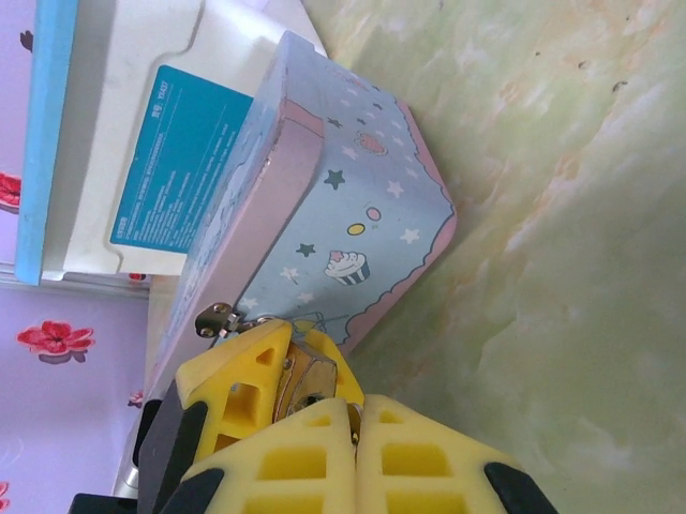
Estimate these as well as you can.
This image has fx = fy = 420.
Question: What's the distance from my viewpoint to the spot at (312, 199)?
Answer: Its depth is about 13.7 cm.

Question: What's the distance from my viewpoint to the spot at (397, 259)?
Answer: Its depth is about 16.3 cm.

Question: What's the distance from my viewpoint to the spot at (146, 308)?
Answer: Its depth is about 89.3 cm.

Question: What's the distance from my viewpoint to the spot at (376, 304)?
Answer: Its depth is about 18.3 cm.

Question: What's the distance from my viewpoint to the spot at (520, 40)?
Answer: Its depth is about 18.1 cm.

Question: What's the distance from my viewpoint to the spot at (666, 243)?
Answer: Its depth is about 12.3 cm.

